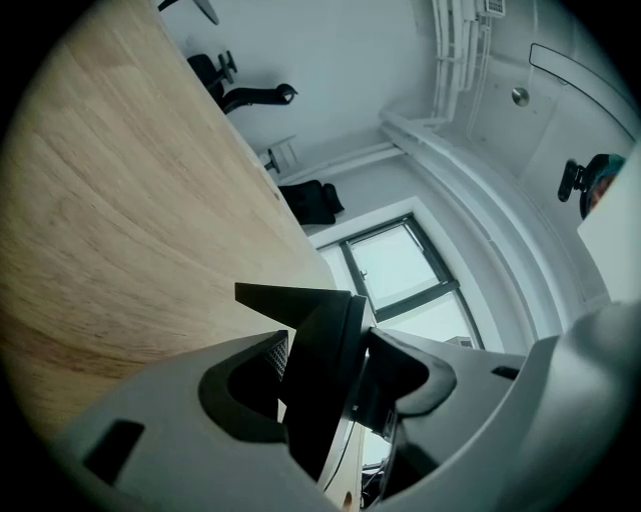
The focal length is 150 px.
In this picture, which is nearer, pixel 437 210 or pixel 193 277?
pixel 193 277

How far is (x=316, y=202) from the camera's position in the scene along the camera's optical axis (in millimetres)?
1426

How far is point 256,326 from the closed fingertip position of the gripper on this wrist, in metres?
0.09

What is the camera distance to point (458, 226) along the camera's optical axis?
44.53 inches

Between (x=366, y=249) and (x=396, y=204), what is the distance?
0.58 m

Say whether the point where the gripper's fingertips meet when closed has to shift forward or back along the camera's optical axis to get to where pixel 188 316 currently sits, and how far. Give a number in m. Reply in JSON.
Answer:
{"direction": "back", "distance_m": 0.025}

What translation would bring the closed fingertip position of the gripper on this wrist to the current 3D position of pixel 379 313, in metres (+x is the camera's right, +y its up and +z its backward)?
(0.496, -0.469, -1.188)

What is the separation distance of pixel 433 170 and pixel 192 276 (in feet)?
5.90

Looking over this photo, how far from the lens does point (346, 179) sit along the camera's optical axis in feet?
5.81

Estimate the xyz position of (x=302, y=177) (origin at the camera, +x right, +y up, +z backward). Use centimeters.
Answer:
(-24.7, 93.4, -165.7)

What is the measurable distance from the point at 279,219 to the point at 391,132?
6.922 ft

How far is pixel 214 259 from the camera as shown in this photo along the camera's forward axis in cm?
13.0

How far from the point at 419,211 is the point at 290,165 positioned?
1.66 m

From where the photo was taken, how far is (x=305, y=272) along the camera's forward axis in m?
0.41

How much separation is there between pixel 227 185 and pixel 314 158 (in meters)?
2.05

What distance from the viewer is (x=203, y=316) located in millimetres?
97

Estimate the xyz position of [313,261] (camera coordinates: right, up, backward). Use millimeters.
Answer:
(-38, -18, -568)

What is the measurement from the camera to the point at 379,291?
4.736ft

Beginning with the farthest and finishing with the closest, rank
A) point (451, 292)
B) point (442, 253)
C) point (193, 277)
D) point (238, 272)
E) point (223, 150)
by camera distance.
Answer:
point (442, 253) > point (451, 292) > point (223, 150) > point (238, 272) > point (193, 277)

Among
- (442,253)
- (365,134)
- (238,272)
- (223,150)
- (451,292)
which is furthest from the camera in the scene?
(365,134)

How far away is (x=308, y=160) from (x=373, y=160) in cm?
84.1

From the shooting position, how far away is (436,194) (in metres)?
1.33

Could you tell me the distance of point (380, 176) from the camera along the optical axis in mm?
1644

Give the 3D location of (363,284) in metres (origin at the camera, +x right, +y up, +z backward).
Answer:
(0.388, -0.278, -1.469)

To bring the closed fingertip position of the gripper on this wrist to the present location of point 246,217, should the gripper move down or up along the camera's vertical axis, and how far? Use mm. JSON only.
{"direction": "up", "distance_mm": 113}

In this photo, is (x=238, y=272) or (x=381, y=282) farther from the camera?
(x=381, y=282)
